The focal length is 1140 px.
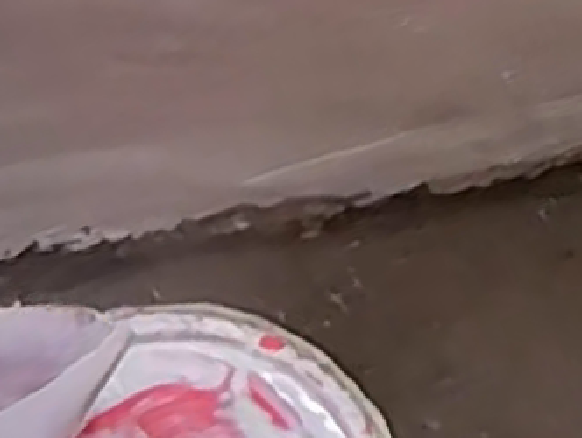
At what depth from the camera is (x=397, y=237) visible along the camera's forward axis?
0.830 meters

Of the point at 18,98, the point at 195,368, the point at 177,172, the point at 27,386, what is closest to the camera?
the point at 27,386

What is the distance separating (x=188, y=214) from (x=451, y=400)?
22.7 centimetres

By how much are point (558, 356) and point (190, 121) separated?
34.2 centimetres

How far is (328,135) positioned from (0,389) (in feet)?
0.829

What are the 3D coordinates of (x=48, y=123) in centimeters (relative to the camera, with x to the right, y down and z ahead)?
(-12.9, -5.1, 61.0)

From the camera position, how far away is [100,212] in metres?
0.723

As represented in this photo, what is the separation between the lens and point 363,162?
71.8 cm

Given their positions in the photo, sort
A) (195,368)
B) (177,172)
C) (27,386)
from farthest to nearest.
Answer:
(195,368) → (177,172) → (27,386)

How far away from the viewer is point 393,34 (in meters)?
0.579

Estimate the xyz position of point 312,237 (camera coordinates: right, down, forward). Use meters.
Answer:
(0.016, 0.013, 0.824)

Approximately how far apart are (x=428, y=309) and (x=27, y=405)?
14.38 inches

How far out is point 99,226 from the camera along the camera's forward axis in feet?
2.422

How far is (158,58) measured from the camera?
0.558 meters

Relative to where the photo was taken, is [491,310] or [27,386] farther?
[491,310]

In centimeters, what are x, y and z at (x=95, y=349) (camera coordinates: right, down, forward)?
(-9.0, 6.0, 53.0)

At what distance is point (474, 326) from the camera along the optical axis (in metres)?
0.817

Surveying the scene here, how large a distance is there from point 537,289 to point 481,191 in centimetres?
8.2

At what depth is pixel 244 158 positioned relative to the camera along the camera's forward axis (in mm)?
683

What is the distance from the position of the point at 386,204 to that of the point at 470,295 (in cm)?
9.0

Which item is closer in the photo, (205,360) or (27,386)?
(27,386)

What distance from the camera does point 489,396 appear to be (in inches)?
31.35

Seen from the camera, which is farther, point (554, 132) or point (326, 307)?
point (326, 307)
